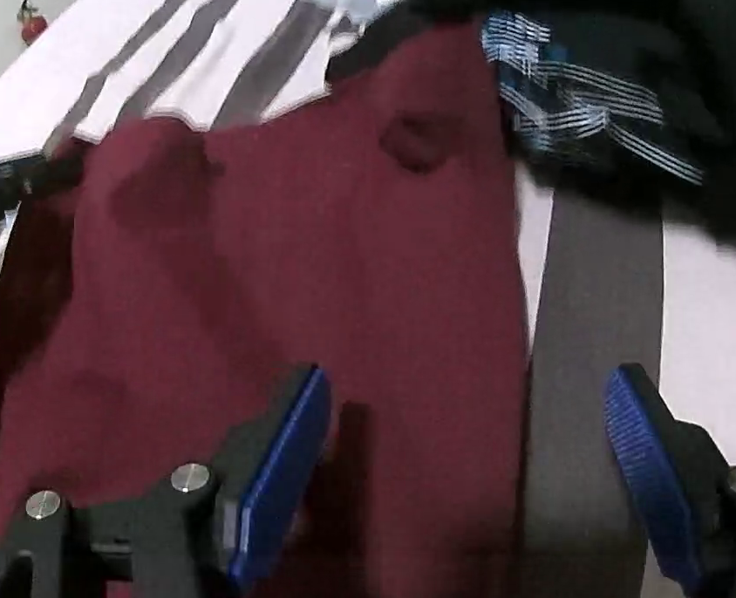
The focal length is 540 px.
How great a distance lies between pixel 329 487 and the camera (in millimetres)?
146

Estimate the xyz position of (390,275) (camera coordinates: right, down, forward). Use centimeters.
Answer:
(0.7, -0.7, 17.0)

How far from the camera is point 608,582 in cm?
12.1

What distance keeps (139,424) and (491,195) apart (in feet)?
0.509

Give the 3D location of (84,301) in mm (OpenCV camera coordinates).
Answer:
(-130, 4, 223)

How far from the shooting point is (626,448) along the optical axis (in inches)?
3.90

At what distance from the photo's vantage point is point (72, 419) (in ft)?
0.672

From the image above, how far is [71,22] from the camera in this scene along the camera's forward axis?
0.578 meters

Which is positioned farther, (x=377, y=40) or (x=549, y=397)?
(x=377, y=40)

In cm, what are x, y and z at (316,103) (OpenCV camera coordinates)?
(-2.7, -9.2, 24.6)

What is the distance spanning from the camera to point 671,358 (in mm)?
148

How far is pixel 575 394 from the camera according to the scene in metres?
0.154

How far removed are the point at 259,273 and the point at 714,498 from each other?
166 mm

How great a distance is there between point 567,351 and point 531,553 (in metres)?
0.064

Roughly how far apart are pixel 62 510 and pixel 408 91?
16.2 centimetres

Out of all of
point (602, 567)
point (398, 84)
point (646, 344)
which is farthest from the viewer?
point (398, 84)

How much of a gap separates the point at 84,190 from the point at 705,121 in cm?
27.4

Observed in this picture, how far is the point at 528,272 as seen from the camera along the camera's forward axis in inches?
7.18

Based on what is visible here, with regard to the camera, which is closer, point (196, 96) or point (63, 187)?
point (63, 187)

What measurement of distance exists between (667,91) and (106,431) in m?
0.234

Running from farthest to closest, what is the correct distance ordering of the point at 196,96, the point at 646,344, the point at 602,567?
the point at 196,96 → the point at 646,344 → the point at 602,567

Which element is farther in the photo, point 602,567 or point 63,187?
point 63,187

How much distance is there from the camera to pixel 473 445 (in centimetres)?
14.0
